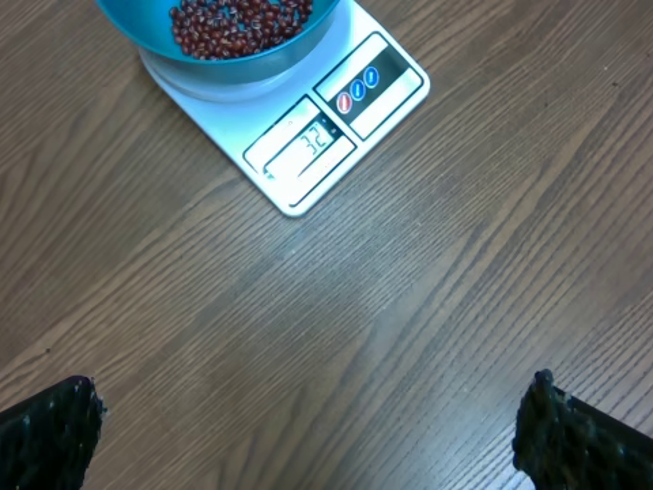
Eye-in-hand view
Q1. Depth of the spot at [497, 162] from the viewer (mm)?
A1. About 346 millimetres.

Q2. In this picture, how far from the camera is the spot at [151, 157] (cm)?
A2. About 34.7 centimetres.

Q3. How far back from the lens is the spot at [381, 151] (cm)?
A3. About 34.7 centimetres.

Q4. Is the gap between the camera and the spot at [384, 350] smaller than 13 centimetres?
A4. No.

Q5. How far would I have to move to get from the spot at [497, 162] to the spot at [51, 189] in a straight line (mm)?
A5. About 352 millimetres.

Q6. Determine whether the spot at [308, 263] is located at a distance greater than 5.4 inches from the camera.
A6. Yes.

